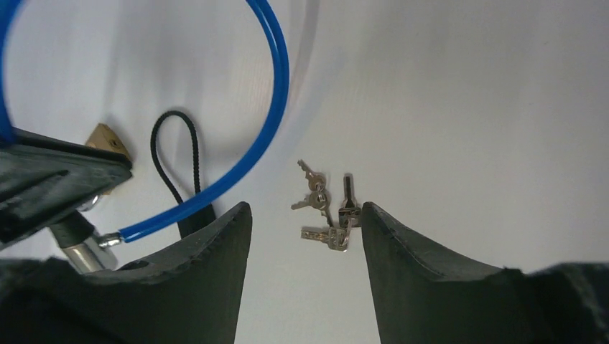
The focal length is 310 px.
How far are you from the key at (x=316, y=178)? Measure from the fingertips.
Roughly 10.5 cm.

